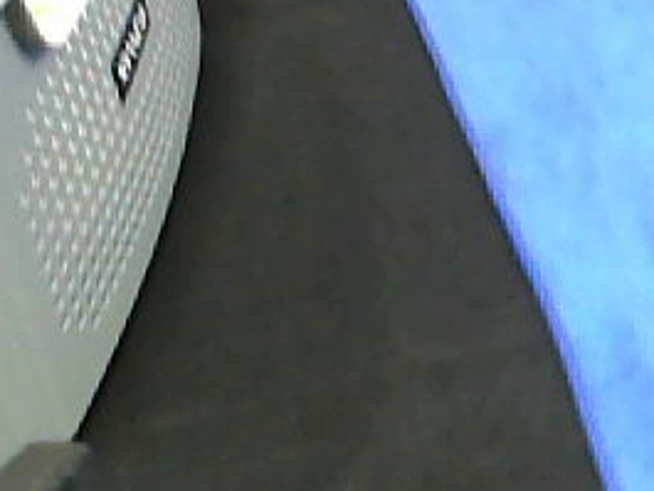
- point (223, 465) observed depth: 46.9 cm
- point (33, 146) camera depth: 41.5 cm
- depth reading for point (223, 1): 69.7 cm
